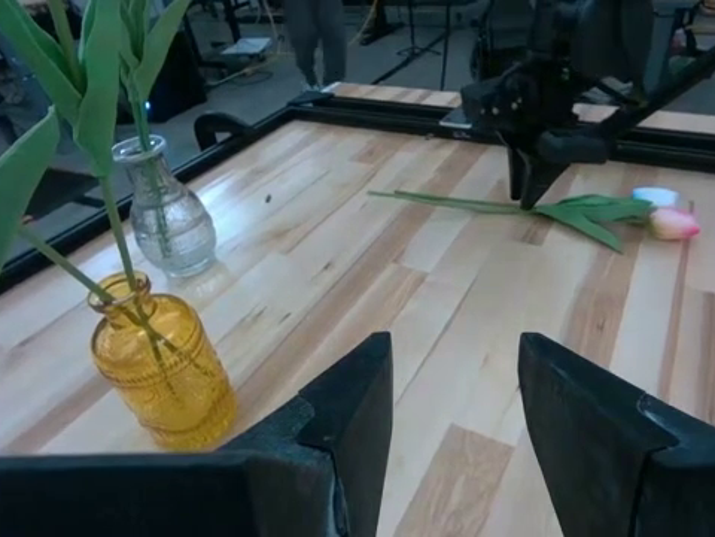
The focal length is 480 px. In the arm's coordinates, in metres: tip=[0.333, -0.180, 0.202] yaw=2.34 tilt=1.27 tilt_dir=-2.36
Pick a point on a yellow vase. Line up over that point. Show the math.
Yellow vase: pixel (157, 358)
Where the gripper would land: below the image
Gap right in the image ≈ -0.170 m
Gap up in the image ≈ 0.124 m
Image right, in the arm's axes = (cos(yaw), sin(yaw)) = (cos(2.34), sin(2.34)) = (-0.696, 0.718)
Image up, in the arm's axes = (-sin(yaw), cos(yaw)) = (-0.718, -0.696)
Move = gap right · image right + gap up · image up = -0.170 · (-0.696, 0.718) + 0.124 · (-0.718, -0.696) = (0.029, -0.208) m
Target = tip + move = (0.333, -0.180) + (0.029, -0.208) = (0.362, -0.388) m
Distance to move = √(0.029² + (-0.208)²) = 0.210 m
Lined up to begin with (within 0.02 m)? 0.210 ≥ 0.02, so no
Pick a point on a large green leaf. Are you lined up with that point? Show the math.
Large green leaf: pixel (35, 45)
Where the gripper would land: below the image
Gap right in the image ≈ -0.153 m
Gap up in the image ≈ 0.122 m
Image right, in the arm's axes = (cos(yaw), sin(yaw)) = (cos(2.34), sin(2.34)) = (-0.696, 0.718)
Image up, in the arm's axes = (-sin(yaw), cos(yaw)) = (-0.718, -0.696)
Move = gap right · image right + gap up · image up = -0.153 · (-0.696, 0.718) + 0.122 · (-0.718, -0.696) = (0.019, -0.195) m
Target = tip + move = (0.333, -0.180) + (0.019, -0.195) = (0.352, -0.375) m
Distance to move = √(0.019² + (-0.195)²) = 0.196 m
Lined up (within 0.02 m)? 0.196 ≥ 0.02, so no
